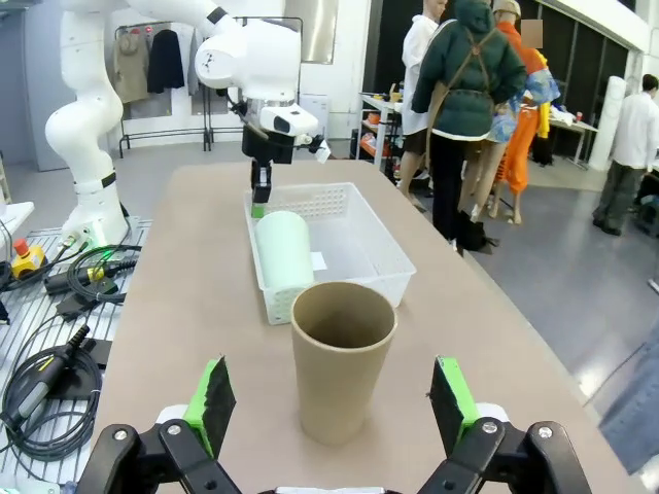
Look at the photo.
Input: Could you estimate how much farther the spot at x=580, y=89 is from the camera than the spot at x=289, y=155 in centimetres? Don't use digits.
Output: three hundred sixty-four centimetres
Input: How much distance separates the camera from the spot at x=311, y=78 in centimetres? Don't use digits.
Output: three hundred seventy-three centimetres
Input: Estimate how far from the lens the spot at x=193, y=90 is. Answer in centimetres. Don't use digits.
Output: three hundred fifty-one centimetres
